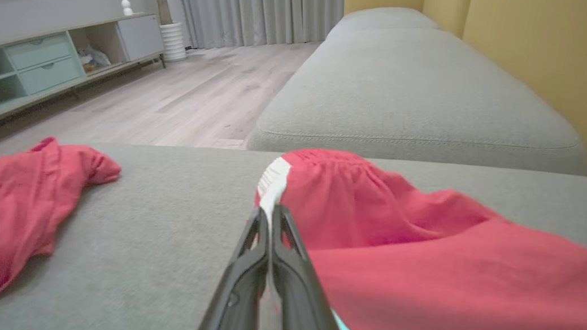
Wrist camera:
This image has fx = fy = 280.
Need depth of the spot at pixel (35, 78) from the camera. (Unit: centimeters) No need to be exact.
Looks like 165 centimeters.
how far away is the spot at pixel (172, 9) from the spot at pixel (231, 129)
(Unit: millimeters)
I get 2598 millimeters.
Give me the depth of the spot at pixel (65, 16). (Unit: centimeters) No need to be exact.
It's 212 centimeters away.
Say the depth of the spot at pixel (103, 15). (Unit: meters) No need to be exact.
Its depth is about 2.47 meters.
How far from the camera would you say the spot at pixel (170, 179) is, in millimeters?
About 309 millimeters.
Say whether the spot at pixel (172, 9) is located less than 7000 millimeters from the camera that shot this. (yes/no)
Yes
